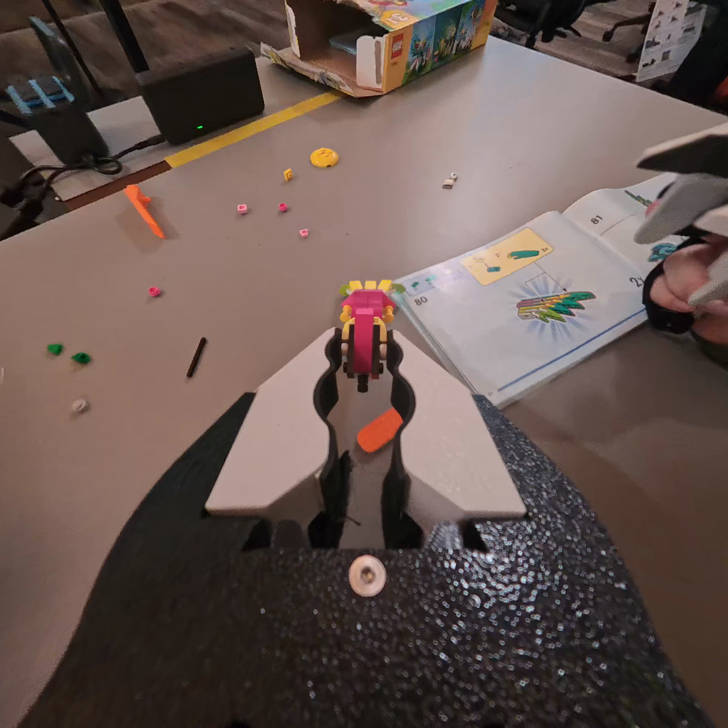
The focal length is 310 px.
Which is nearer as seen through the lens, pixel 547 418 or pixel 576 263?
pixel 547 418

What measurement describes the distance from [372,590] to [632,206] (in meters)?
0.40

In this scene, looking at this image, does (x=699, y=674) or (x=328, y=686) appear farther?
(x=699, y=674)

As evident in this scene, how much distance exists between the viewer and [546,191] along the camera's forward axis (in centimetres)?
32.2

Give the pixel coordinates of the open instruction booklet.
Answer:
[512,315]

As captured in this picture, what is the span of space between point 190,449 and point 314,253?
0.756 ft

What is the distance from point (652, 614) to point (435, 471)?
0.610 ft

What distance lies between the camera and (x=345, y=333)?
13.8 cm

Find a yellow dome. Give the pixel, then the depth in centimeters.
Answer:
[323,157], 33.3 centimeters

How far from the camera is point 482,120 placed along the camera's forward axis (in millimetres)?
390

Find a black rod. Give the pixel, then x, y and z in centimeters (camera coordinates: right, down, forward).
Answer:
(195, 356), at (-12.0, -0.5, 21.8)

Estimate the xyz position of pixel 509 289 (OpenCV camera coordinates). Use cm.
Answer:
(12.2, -6.3, 25.5)

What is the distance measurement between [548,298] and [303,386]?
23.5 cm

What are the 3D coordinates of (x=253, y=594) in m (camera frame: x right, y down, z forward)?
(-0.017, 0.036, 0.047)

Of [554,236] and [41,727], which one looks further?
[554,236]

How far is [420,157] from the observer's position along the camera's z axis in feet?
1.14

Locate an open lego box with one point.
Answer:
[394,43]

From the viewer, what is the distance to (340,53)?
0.47 metres

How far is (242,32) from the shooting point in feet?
7.53

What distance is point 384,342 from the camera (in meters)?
0.14

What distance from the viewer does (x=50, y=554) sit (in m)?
0.16
